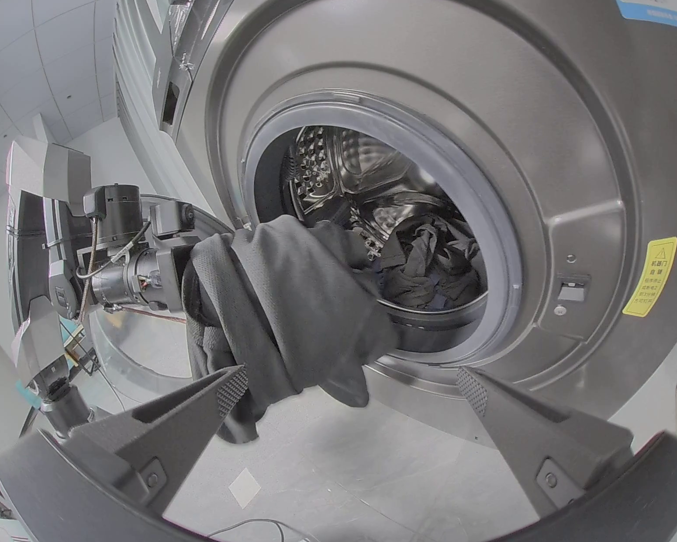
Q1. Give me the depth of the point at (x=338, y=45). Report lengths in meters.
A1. 0.093 m

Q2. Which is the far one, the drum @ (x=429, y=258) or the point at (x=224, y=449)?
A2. The point at (x=224, y=449)

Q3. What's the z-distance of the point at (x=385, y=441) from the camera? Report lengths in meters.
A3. 0.466 m

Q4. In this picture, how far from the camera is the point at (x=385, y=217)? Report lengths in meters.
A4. 0.546 m

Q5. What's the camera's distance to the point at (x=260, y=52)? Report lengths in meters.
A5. 0.121 m

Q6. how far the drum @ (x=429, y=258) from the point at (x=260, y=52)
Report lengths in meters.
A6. 0.335 m

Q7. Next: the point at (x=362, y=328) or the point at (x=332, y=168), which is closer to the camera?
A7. The point at (x=362, y=328)

